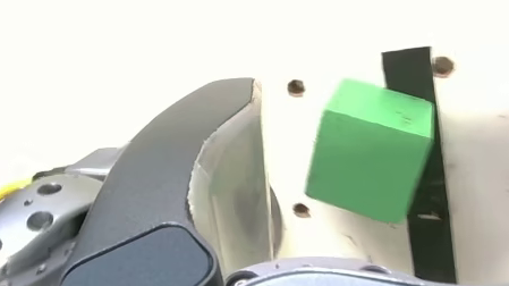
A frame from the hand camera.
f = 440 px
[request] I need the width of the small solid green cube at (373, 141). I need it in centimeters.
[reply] 4.0 centimeters
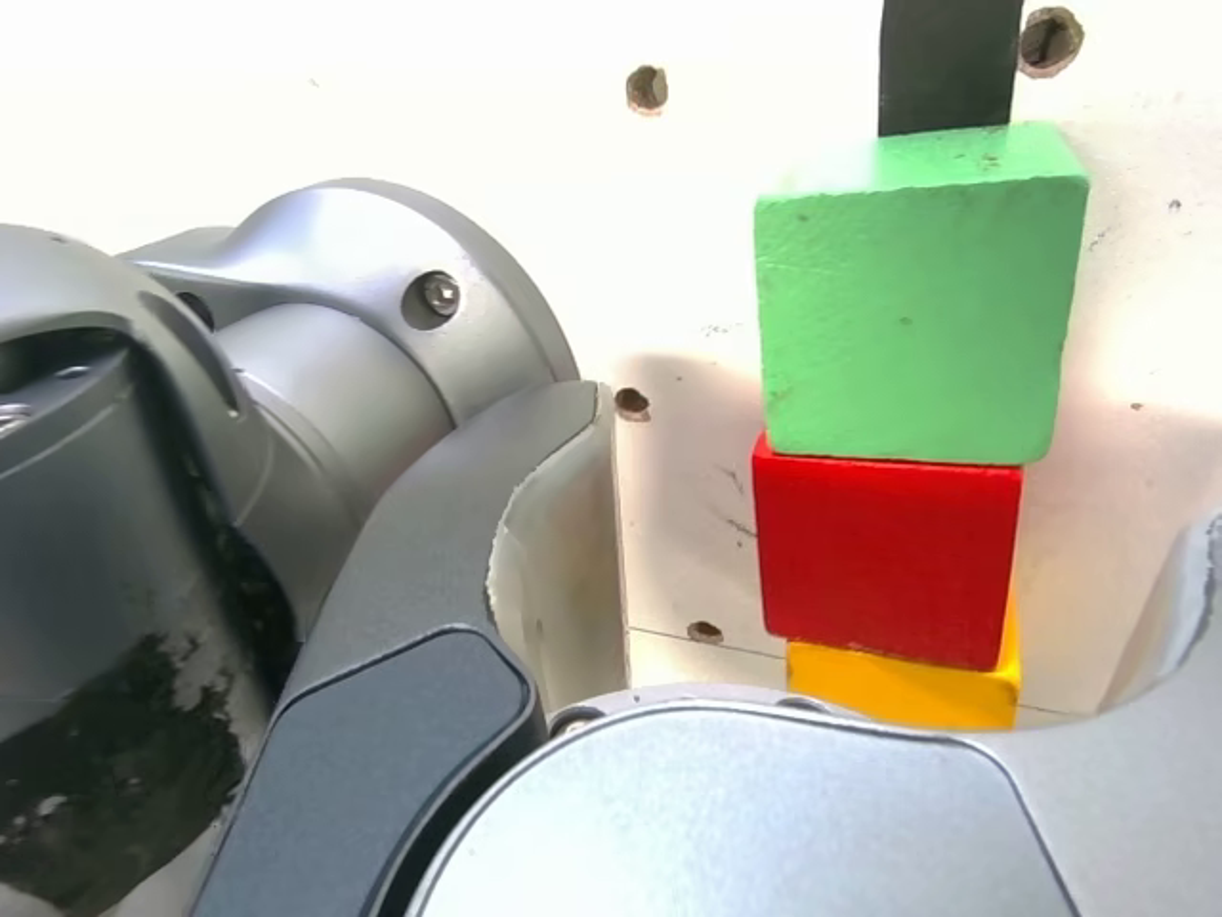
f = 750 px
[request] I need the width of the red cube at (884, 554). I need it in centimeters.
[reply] 3.9 centimeters
